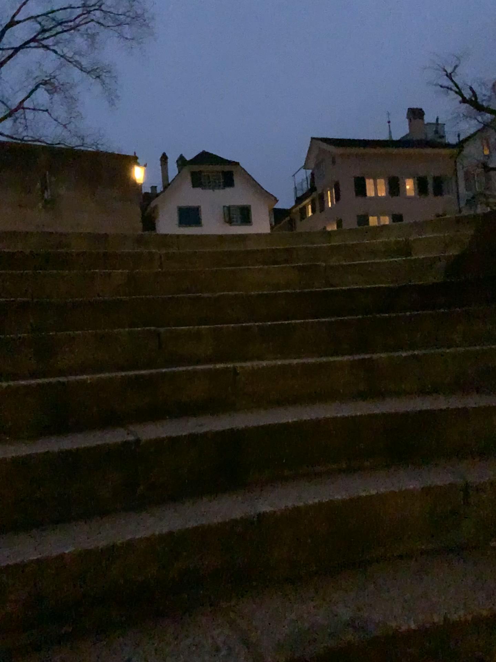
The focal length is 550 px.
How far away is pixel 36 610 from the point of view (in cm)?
118

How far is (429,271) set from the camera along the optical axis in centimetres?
321

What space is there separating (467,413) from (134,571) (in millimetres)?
1237

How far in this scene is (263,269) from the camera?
10.6 ft

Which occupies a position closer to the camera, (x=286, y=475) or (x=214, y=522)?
(x=214, y=522)

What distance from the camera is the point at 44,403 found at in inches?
72.2

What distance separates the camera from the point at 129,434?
1618mm

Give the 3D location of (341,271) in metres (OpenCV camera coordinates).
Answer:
(0.56, -0.31, 3.24)

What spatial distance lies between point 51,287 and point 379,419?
1.73 metres

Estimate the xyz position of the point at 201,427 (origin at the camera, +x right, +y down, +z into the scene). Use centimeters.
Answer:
(-14, 32, 171)

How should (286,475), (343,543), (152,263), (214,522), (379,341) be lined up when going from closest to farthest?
(214,522), (343,543), (286,475), (379,341), (152,263)

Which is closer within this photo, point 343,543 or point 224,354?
point 343,543

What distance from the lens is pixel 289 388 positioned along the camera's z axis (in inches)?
83.0

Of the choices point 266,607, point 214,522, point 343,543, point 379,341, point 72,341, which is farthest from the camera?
point 379,341

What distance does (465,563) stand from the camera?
1.40 m

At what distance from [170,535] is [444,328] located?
1705mm

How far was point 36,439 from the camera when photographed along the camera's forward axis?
1607 millimetres

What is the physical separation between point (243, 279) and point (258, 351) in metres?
0.80

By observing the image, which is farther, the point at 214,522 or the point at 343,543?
the point at 343,543

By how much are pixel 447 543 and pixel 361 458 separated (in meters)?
0.39

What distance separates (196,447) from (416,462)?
28.2 inches

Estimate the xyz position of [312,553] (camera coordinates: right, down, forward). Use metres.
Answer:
(0.17, 0.59, 1.41)

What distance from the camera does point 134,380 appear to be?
2.00 meters
